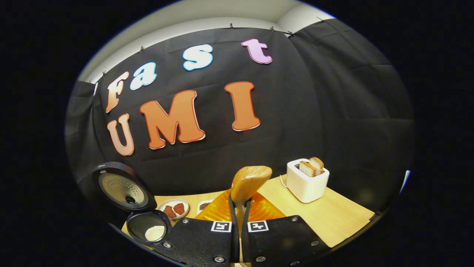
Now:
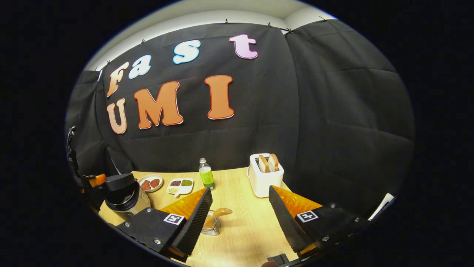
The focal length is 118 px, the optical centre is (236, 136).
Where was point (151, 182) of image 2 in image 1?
[174, 208]
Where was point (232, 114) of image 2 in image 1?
[257, 124]
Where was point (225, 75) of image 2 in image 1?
[245, 82]
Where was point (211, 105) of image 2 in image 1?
[235, 115]
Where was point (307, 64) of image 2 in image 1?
[317, 66]
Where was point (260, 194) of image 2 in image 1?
[308, 198]
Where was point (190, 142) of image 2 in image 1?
[216, 159]
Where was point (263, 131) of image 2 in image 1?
[289, 137]
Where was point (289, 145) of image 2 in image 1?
[314, 148]
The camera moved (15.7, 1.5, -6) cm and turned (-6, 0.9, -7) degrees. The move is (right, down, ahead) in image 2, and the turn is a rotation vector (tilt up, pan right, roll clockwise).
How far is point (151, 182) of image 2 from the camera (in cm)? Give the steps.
Match in image 1: (174, 208)
Lens distortion: too large to triangulate
Depth by eye ≈ 57.5 cm
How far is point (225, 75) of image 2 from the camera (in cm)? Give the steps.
Match in image 1: (245, 82)
Lens distortion: too large to triangulate
Depth by eye ≈ 64.4 cm
